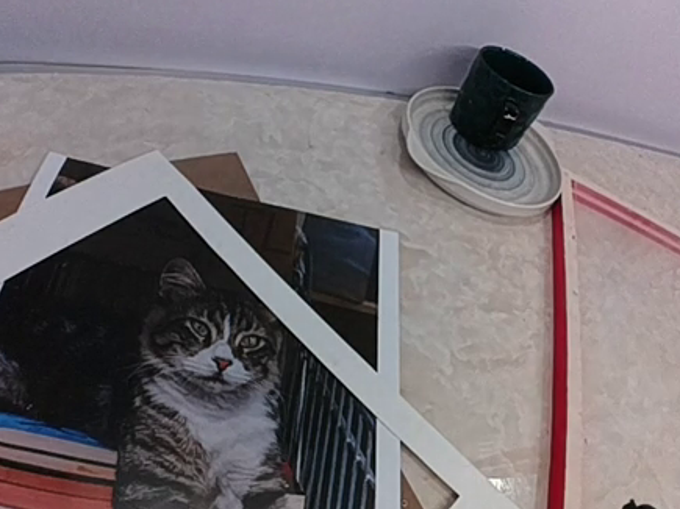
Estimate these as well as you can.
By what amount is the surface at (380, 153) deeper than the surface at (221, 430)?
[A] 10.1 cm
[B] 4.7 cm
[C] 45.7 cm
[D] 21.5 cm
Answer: D
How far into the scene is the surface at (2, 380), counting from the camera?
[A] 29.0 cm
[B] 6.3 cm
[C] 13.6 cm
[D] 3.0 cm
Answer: A
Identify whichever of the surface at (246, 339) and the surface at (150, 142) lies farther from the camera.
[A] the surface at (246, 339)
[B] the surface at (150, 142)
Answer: B
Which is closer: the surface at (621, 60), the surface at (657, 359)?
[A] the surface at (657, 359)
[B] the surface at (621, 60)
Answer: A
